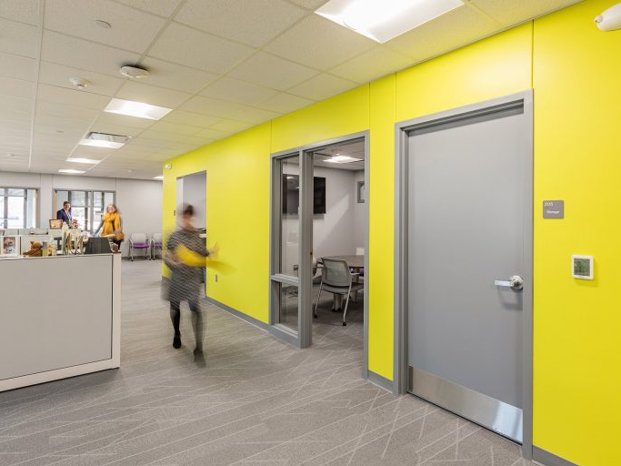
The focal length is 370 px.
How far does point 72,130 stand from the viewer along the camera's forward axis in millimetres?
4997

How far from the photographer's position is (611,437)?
1.88 m

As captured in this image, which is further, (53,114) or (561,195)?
(53,114)

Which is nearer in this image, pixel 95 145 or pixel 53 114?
pixel 53 114

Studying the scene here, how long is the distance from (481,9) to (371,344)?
2522mm

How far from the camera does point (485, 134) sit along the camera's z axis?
2.47 meters

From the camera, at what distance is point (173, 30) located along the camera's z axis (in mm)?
2327

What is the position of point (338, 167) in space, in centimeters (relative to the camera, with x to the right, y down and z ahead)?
(59, -135, 769)

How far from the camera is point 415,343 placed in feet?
9.63

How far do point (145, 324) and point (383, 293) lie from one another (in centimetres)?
329

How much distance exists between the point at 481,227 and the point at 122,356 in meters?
3.51

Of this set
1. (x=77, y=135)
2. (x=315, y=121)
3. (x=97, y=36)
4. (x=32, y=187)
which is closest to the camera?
(x=97, y=36)

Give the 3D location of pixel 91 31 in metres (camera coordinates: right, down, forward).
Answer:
(-1.38, -1.27, 2.32)

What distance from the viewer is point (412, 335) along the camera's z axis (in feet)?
9.69

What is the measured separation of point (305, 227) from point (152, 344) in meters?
2.10

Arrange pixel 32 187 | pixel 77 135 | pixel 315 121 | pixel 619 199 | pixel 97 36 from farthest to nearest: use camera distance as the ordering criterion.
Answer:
pixel 32 187
pixel 77 135
pixel 315 121
pixel 97 36
pixel 619 199

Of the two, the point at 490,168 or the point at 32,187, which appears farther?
the point at 32,187

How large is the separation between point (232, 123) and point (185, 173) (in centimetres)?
263

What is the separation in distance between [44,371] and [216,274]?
9.60 ft

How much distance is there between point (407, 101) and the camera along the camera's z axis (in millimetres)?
2872

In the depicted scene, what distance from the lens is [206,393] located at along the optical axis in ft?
9.56

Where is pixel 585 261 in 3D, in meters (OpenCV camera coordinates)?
(1.46, 0.15, 1.96)

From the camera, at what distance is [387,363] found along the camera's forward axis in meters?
3.03
